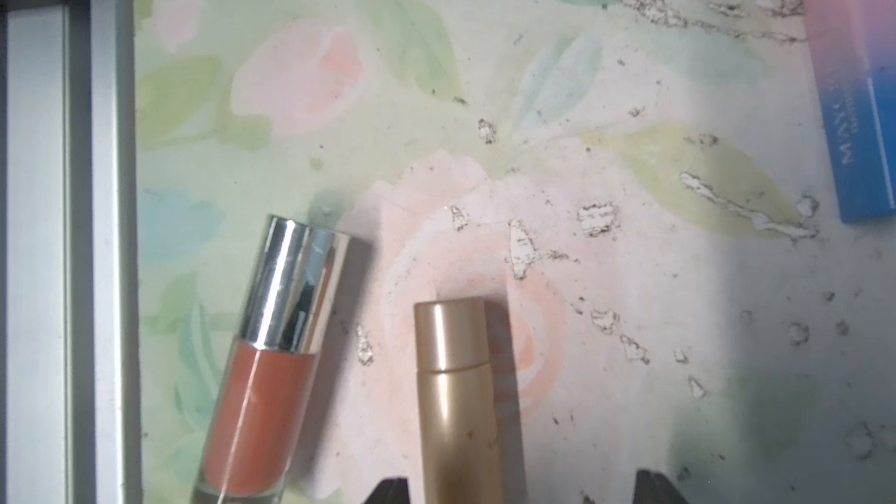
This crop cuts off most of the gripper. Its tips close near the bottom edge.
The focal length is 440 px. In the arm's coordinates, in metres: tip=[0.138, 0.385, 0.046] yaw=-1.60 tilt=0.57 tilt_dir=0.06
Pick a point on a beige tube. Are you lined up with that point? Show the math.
Beige tube: pixel (453, 370)
Where the gripper would land: (517, 441)
Offset right in the image ≈ -0.016 m
Offset up in the image ≈ 0.022 m
Image right, in the arm's axes = (cos(yaw), sin(yaw)) = (cos(-1.60), sin(-1.60)) = (-0.029, -1.000)
Image up, in the arm's axes = (-sin(yaw), cos(yaw)) = (1.000, -0.029)
Move = offset right · image right + offset up · image up = -0.016 · (-0.029, -1.000) + 0.022 · (1.000, -0.029) = (0.022, 0.015) m
New position = tip + move = (0.138, 0.385) + (0.022, 0.015) = (0.160, 0.400) m
Distance to move = √(0.022² + 0.015²) = 0.027 m
Lined up (within 0.02 m)? 0.027 ≥ 0.02, so no
